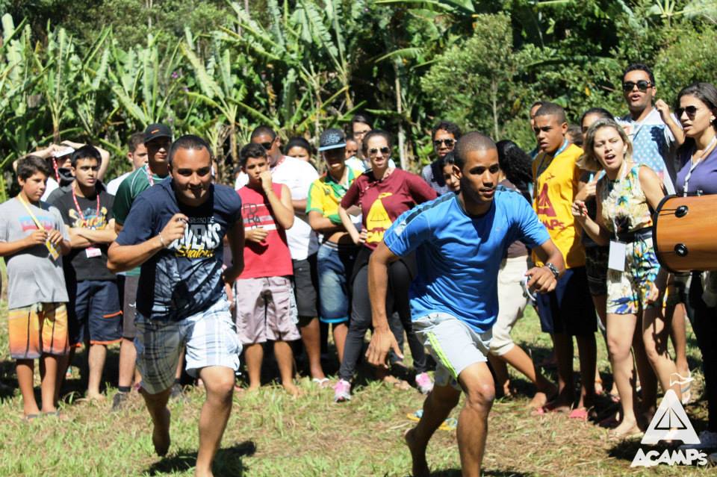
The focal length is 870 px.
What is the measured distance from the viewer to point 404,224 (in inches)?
208

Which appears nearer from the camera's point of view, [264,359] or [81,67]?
[264,359]

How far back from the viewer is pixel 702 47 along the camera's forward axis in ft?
36.9

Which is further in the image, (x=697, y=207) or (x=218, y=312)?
(x=218, y=312)

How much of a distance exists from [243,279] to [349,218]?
1.20 meters

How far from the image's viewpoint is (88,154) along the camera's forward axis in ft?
27.4

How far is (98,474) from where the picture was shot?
6051 millimetres

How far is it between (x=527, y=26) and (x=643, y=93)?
9671 millimetres

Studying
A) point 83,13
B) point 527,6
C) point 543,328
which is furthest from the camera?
point 83,13

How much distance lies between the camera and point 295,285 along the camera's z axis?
871 centimetres

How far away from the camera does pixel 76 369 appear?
31.4 feet

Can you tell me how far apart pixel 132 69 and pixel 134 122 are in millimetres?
1240

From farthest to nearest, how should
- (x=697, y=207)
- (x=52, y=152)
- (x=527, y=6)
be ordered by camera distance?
(x=527, y=6) → (x=52, y=152) → (x=697, y=207)

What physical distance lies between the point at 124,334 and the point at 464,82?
305 inches

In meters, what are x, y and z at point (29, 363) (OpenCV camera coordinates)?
(-2.94, 1.11, 7.73)

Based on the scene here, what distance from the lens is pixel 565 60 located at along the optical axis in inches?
590

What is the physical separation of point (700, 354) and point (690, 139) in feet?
11.6

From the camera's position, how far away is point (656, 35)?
1389 cm

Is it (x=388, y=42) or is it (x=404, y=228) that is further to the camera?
(x=388, y=42)

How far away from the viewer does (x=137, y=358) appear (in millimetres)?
5859

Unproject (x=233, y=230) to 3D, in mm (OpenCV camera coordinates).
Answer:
(-881, -58, 6102)

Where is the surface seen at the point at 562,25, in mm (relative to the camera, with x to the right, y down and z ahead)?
(3947, -4113, 16750)

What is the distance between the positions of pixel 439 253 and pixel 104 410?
407cm
